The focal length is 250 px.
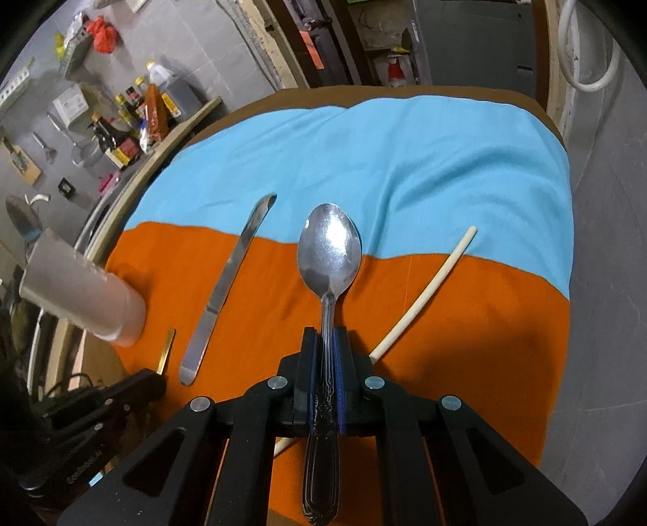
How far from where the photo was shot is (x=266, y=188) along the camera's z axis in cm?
20.2

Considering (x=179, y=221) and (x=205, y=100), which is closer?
(x=179, y=221)

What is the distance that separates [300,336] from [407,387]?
0.206 ft

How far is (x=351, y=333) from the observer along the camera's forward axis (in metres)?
0.124

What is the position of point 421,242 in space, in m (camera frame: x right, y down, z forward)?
(0.057, -0.016, 0.132)

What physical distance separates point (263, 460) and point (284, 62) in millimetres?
725

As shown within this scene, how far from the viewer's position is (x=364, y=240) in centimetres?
14.5

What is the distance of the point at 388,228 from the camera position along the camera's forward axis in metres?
0.143

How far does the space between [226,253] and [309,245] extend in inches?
2.98

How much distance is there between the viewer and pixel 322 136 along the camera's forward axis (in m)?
0.197

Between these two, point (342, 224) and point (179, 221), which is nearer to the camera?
point (342, 224)

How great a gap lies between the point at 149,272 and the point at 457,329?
269 mm

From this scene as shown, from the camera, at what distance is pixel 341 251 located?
0.141 metres

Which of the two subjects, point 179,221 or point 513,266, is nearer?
point 513,266

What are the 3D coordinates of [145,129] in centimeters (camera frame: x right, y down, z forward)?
(-57.7, -46.2, 56.8)

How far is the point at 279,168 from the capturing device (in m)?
0.205

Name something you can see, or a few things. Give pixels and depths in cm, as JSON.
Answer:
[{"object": "large silver steel spoon", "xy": [330, 251], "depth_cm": 14.3}, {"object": "orange-and-blue cloth", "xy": [445, 170], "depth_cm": 13.8}]

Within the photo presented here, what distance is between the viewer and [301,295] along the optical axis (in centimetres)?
14.5
